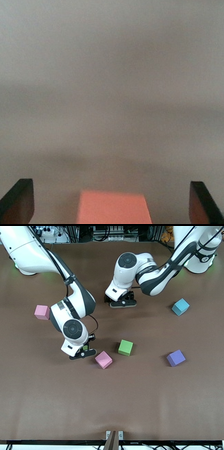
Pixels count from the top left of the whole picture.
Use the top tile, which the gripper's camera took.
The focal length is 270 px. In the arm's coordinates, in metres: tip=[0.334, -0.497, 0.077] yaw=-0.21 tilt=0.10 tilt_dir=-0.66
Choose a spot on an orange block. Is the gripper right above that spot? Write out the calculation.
Orange block: pixel (112, 222)
Where the gripper would land: (109, 151)
Offset right in the picture ≈ 0.000 m
Offset up in the picture ≈ -0.038 m
Picture right, in the arm's axes = (cos(yaw), sin(yaw)) = (cos(-0.21), sin(-0.21)) = (0.978, -0.208)
Picture up, in the arm's axes = (-sin(yaw), cos(yaw)) = (0.208, 0.978)
Move = offset right * picture right + offset up * picture up = 0.000 * (0.978, -0.208) + (-0.038) * (0.208, 0.978) = (-0.008, -0.037) m
Goal = tip + move = (0.334, -0.497) + (-0.008, -0.037) = (0.326, -0.534) m
Distance to move = sqrt((-0.008)^2 + (-0.037)^2) = 0.038 m
Lined up (within 0.02 m)? 0.038 >= 0.02, so no
